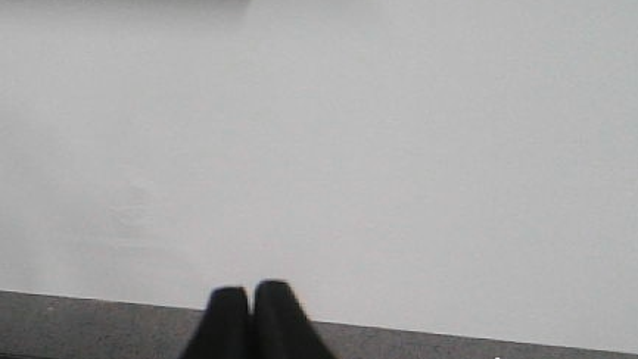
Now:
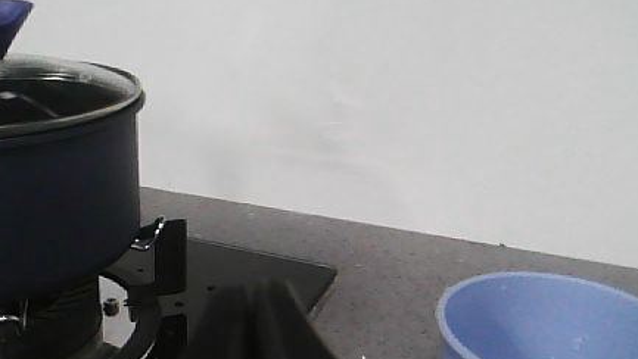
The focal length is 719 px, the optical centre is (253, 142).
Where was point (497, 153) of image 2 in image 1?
[291, 230]
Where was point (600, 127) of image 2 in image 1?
[380, 201]
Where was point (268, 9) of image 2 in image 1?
[57, 93]
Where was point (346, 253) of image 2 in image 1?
[150, 347]
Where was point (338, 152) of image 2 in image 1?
[138, 236]
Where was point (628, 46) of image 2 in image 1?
[398, 127]
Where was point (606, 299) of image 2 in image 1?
out of view
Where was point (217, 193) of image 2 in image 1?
[11, 285]
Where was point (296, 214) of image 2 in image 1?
[99, 302]
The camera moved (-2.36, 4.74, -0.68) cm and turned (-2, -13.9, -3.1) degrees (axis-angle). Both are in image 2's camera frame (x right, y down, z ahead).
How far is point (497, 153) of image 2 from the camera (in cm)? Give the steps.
Match in image 1: (291, 230)
Lens distortion: small
With the camera's turn undone = (291, 230) rotated by (2, 13.9, 3.1) degrees = (467, 215)
Shift in y = 215 - 153 = 62 px
Pixels from centre = 215 - 142 = 73 px
Depth = (focal length * move down - pixels from centre * move ahead) / shift = (719 * 4.74 - 73 * (-0.68)) / 62 = (3408.06 - (-49.64)) / 62 = 3457.7 / 62 = 55.8 cm
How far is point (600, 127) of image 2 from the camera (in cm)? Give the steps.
Match in image 1: (380, 201)
Lens distortion: small
With the camera's turn undone = (380, 201) rotated by (2, 13.9, 3.1) degrees = (568, 191)
Shift in y = 191 - 127 = 64 px
Pixels from centre = 191 - 142 = 49 px
Depth = (focal length * move down - pixels from centre * move ahead) / shift = (719 * 4.74 - 49 * (-0.68)) / 64 = (3408.06 - (-33.32)) / 64 = 3441.38 / 64 = 53.8 cm
